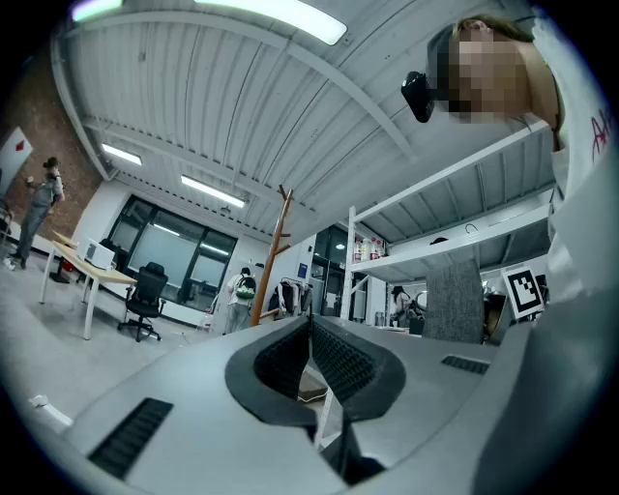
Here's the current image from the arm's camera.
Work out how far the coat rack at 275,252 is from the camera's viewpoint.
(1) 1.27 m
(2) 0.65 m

2

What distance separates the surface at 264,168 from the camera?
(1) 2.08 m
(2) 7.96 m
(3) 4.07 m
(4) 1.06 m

1

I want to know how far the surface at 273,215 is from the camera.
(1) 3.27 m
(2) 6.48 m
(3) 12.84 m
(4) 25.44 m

1

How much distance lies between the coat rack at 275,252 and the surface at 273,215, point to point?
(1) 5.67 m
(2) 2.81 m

2

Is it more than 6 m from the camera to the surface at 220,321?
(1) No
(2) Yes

1

